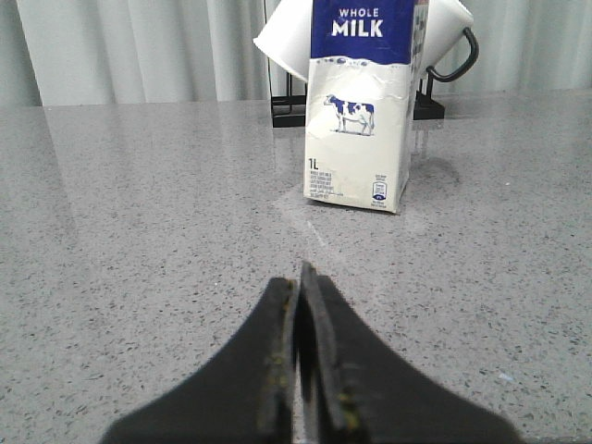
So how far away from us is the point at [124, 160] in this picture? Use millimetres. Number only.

486

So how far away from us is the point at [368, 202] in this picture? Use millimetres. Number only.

343

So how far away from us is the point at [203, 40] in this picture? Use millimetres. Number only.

730

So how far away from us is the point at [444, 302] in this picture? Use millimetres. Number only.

246

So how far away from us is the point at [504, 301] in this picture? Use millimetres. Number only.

245

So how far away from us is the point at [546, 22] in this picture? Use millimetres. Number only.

720

